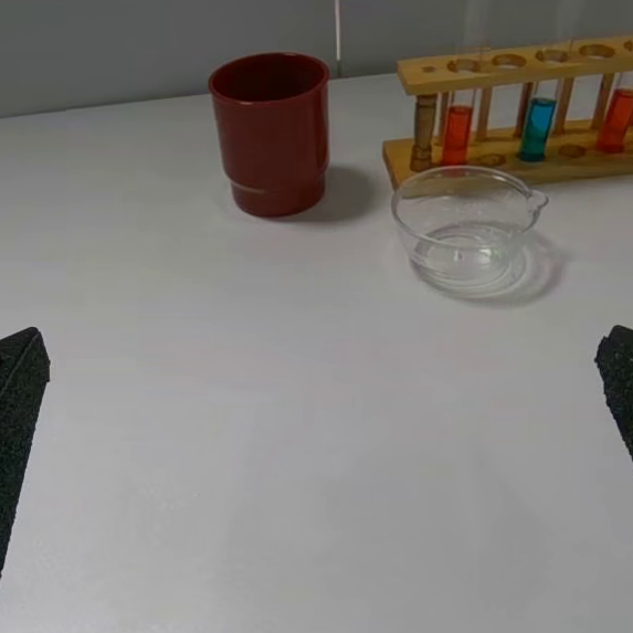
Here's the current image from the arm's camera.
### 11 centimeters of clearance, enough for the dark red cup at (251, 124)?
Yes.

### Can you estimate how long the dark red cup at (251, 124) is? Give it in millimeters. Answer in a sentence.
The longest measurement of the dark red cup at (251, 124) is around 115 millimeters.

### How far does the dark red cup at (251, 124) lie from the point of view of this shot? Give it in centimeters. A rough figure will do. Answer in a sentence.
Relative to the camera, the dark red cup at (251, 124) sits at a depth of 46 centimeters.

